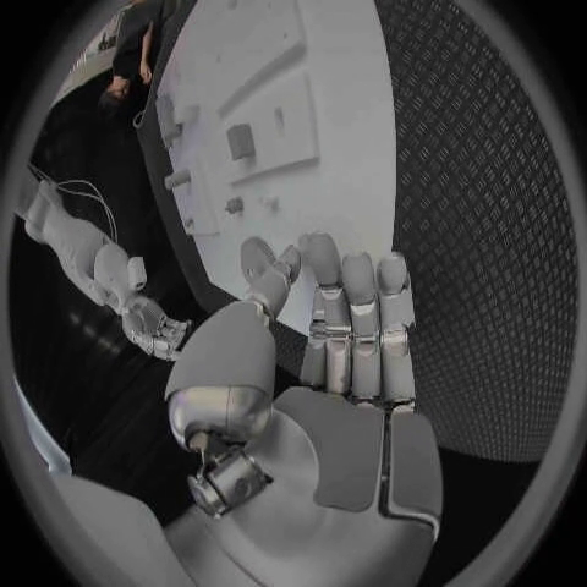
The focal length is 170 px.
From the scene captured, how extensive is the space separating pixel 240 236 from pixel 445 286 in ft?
0.725

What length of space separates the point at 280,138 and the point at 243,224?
0.104m

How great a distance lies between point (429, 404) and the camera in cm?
14.0

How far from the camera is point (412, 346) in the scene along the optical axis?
0.130m

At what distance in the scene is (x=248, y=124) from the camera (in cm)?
10.9

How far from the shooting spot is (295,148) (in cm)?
10.1

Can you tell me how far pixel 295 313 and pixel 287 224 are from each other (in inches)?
3.71

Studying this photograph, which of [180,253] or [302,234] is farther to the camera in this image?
[180,253]

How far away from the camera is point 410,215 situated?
89 millimetres

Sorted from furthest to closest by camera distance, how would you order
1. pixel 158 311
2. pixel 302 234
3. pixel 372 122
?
pixel 158 311
pixel 302 234
pixel 372 122

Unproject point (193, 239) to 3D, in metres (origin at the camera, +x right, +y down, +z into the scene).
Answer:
(-0.228, -0.099, 0.322)

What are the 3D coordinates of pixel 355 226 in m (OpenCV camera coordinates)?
(0.043, -0.039, 0.113)

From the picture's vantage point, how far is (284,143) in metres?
0.103

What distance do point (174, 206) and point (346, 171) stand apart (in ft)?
1.423

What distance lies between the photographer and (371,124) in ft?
0.240

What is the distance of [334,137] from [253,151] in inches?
2.70

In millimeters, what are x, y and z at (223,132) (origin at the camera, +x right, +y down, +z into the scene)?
(-76, -136, 133)

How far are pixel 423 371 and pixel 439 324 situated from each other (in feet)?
0.167

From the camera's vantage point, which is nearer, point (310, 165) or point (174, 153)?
point (310, 165)

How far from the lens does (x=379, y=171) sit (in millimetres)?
85

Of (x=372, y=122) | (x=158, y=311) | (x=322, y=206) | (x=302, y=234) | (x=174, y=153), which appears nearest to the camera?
(x=372, y=122)

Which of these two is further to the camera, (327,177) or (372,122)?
(327,177)

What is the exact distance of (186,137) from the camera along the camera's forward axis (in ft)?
0.574
